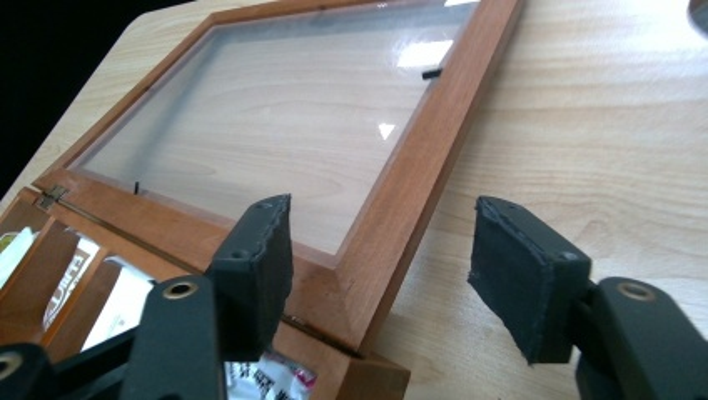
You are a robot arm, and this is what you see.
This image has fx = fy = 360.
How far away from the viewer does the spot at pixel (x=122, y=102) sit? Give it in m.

0.264 metres

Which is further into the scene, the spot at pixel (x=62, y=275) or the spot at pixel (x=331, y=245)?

The spot at pixel (x=62, y=275)

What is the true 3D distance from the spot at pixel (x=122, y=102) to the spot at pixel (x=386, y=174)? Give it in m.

0.236 metres

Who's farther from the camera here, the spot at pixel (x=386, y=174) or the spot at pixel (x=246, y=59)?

The spot at pixel (x=246, y=59)

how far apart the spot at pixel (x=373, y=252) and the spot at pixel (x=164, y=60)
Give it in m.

0.273 metres

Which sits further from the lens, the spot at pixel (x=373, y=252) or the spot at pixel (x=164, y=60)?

The spot at pixel (x=164, y=60)

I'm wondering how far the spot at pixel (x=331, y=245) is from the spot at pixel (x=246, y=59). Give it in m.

0.186 metres

